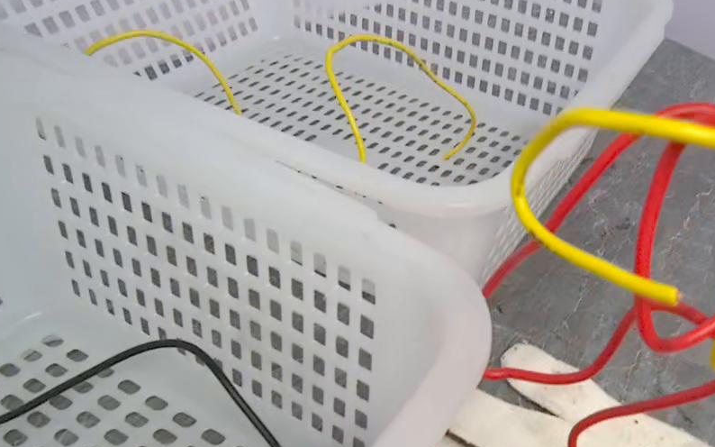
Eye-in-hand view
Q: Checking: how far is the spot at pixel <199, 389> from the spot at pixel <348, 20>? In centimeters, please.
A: approx. 32 cm
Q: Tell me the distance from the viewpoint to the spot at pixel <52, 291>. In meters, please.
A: approx. 0.33 m
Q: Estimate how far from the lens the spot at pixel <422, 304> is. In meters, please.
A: approx. 0.19 m
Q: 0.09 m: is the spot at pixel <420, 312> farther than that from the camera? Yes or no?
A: yes
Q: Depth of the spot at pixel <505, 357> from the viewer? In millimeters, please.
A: approx. 291 mm
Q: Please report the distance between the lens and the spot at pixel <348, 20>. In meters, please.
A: approx. 0.52 m
